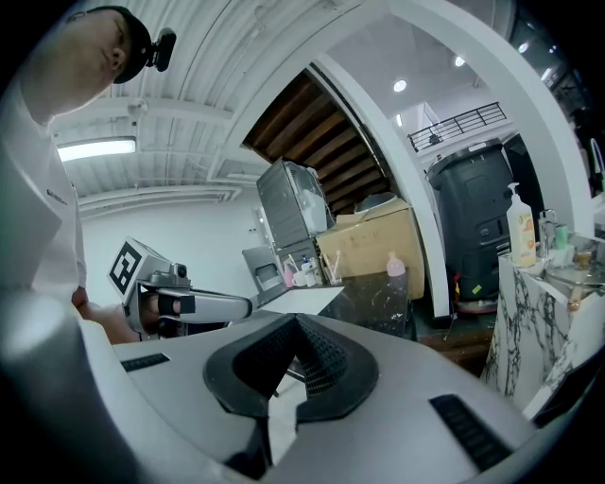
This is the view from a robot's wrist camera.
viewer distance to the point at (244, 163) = 7ft.
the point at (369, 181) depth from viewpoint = 7ft.
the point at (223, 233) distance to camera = 9ft.
